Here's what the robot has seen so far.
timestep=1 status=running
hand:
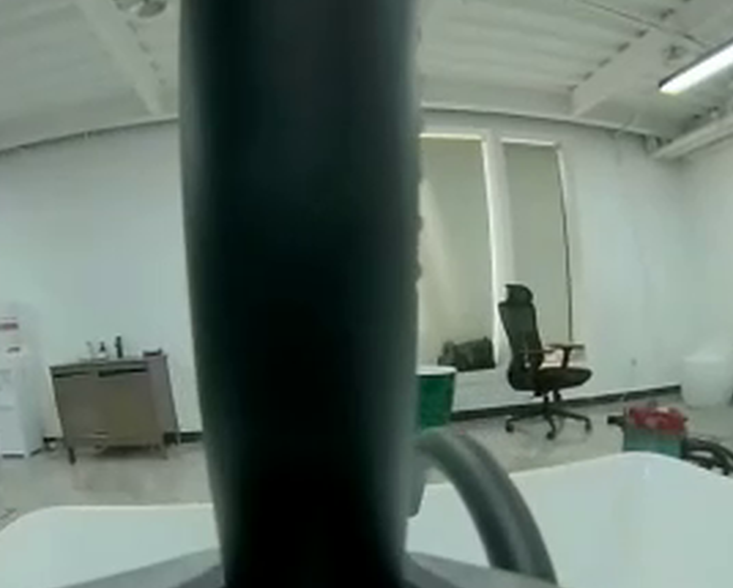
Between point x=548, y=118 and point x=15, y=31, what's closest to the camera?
Weighing point x=548, y=118 against point x=15, y=31 for camera distance, the nearer is point x=15, y=31.
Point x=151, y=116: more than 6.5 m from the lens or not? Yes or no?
No
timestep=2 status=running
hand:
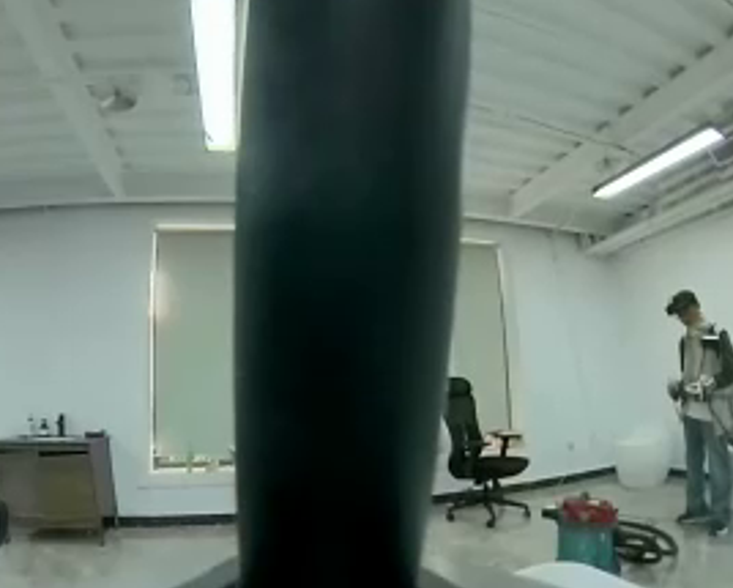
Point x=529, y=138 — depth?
The distance from the camera to point x=529, y=138 is 3.50 m.
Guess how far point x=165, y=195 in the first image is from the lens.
Point x=165, y=195 in the first image has a depth from the camera of 3.51 m.
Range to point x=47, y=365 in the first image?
Measured from the camera, point x=47, y=365 in the first image is 3.13 m away.
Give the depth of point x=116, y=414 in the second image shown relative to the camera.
Along the camera's viewing axis, point x=116, y=414 in the second image shown is 3.14 m out.
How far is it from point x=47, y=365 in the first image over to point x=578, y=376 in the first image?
The distance of point x=47, y=365 in the first image from point x=578, y=376 in the first image is about 4.78 m.
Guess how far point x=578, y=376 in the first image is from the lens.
From the lens, point x=578, y=376 in the first image is about 3.36 m away.
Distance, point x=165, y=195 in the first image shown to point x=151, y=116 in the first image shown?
Point x=165, y=195 in the first image shown and point x=151, y=116 in the first image shown are 0.73 m apart.
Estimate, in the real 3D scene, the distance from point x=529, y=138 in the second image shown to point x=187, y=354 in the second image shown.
Between point x=529, y=138 in the second image shown and point x=187, y=354 in the second image shown, the distance is 3.61 m.
